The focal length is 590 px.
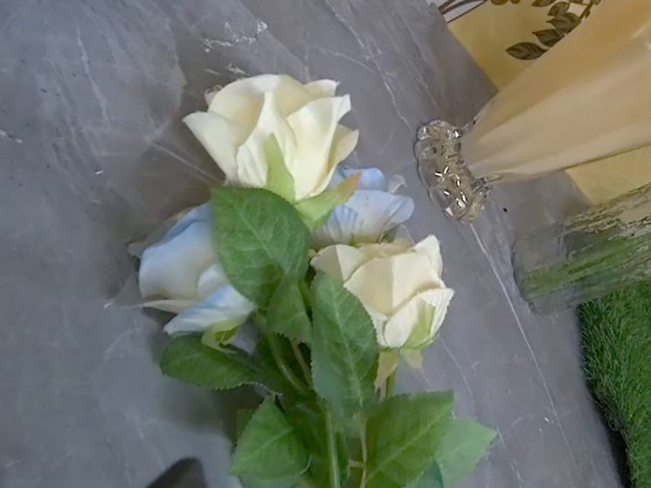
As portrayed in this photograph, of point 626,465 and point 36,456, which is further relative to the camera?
point 626,465

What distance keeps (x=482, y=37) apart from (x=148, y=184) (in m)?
0.47

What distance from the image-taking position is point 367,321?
286 mm

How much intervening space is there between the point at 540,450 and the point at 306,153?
0.34 meters

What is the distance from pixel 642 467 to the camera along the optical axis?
54.8 centimetres

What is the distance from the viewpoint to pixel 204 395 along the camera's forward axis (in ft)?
1.00

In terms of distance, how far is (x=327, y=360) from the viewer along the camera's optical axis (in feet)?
0.88

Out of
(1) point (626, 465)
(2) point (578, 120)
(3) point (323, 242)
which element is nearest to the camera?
(3) point (323, 242)

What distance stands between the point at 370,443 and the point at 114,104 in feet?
0.65

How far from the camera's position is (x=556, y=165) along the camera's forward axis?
1.397 feet

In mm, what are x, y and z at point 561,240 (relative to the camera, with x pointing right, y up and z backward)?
(218, 1, -512)

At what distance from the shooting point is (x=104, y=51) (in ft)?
1.07

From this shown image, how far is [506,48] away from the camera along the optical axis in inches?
25.94

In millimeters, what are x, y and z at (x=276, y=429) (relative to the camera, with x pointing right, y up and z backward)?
(-17, -74, -280)

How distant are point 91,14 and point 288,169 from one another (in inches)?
5.29

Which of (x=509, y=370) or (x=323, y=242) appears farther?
(x=509, y=370)

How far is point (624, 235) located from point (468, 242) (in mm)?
138

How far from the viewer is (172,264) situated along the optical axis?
0.898ft

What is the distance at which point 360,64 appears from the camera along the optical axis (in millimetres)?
480

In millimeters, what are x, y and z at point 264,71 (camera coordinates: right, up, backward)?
(-37, 108, -400)

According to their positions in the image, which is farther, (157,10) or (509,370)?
(509,370)

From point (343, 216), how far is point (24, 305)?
0.14 meters

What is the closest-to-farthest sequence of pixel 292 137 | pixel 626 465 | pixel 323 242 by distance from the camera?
pixel 292 137 < pixel 323 242 < pixel 626 465
